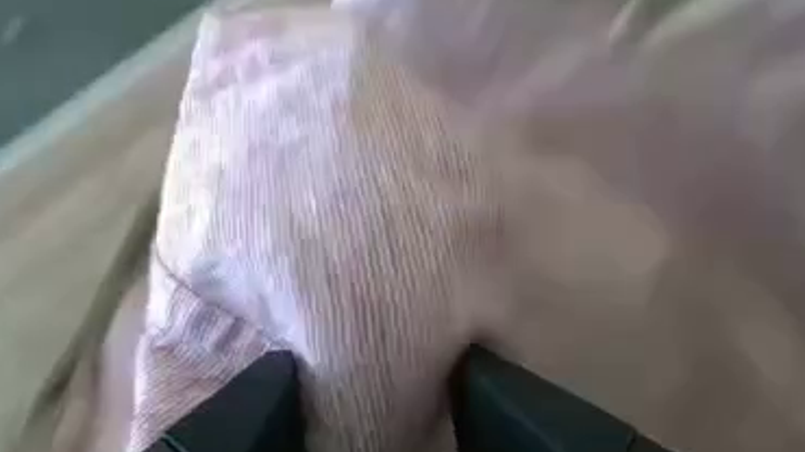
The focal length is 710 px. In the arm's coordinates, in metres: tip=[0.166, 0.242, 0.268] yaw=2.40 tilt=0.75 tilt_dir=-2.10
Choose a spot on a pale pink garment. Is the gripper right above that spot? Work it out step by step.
Pale pink garment: at (351, 181)
Going straight down, the gripper lands at: (366, 378)
Offset right in the picture: about 0.001 m
Offset up in the picture: about 0.024 m
Picture right, in the arm's axes = (cos(yaw), sin(yaw)) = (cos(2.40), sin(2.40)) = (-0.737, 0.675)
Picture up, in the arm's axes = (-sin(yaw), cos(yaw)) = (-0.675, -0.737)
Move = offset right * picture right + offset up * picture up = 0.001 * (-0.737, 0.675) + 0.024 * (-0.675, -0.737) = (-0.017, -0.017) m
New position = tip + move = (0.166, 0.242) + (-0.017, -0.017) = (0.149, 0.225) m
Distance to move = sqrt((-0.017)^2 + (-0.017)^2) = 0.024 m
Lined up (within 0.02 m)? 0.024 >= 0.02, so no
